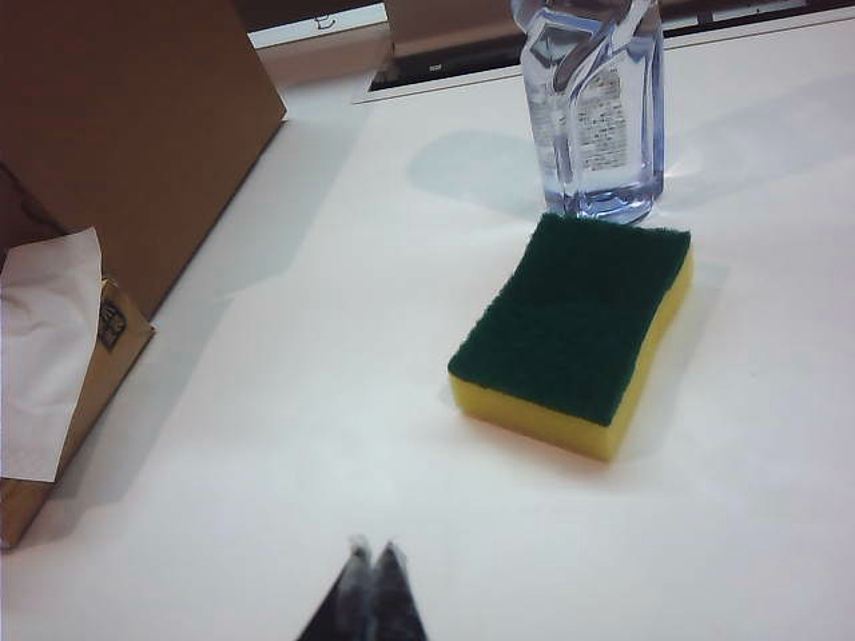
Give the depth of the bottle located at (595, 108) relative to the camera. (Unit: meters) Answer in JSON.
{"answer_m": 0.268}
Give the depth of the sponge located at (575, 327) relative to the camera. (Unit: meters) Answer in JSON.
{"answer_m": 0.246}
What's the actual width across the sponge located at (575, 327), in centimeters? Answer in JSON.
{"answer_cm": 7.0}
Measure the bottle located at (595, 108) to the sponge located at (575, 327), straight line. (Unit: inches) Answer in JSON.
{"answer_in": 3.9}
